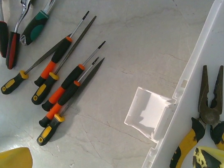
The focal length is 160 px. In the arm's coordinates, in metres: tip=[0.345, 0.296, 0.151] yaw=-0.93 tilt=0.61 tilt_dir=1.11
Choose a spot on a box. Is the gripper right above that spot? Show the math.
Box: pixel (210, 40)
Going straight down, the gripper lands at: (138, 130)
Offset right in the picture ≈ 0.087 m
Offset up in the picture ≈ 0.107 m
Picture right, in the arm's axes = (cos(yaw), sin(yaw)) = (cos(-0.93), sin(-0.93)) = (0.598, -0.802)
Picture up, in the arm's axes = (-sin(yaw), cos(yaw)) = (0.802, 0.598)
Move = offset right × picture right + offset up × picture up = 0.087 × (0.598, -0.802) + 0.107 × (0.802, 0.598) = (0.138, -0.006) m
Goal = tip + move = (0.345, 0.296) + (0.138, -0.006) = (0.483, 0.290) m
Length of the move = √(0.138² + (-0.006)²) = 0.138 m
Lined up (within 0.02 m)? 0.138 ≥ 0.02, so no
